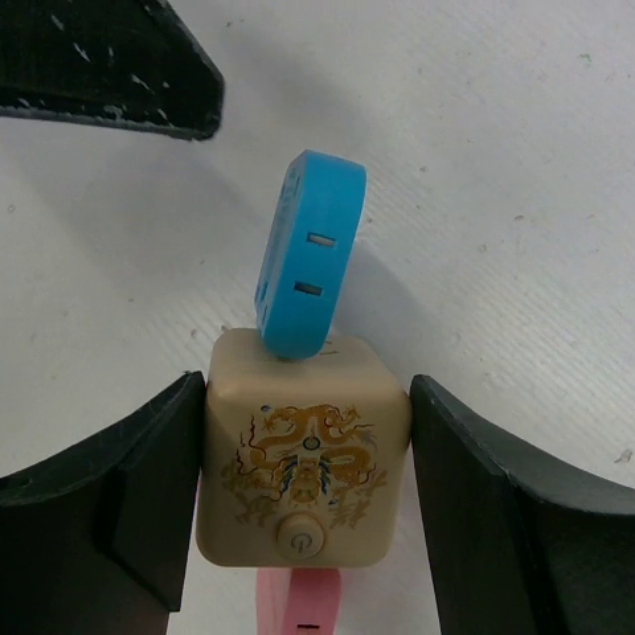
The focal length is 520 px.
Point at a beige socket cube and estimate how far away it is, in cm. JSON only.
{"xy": [307, 442], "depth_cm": 13.2}
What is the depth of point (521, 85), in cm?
21.1
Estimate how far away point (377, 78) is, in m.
0.225
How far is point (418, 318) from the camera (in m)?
0.214
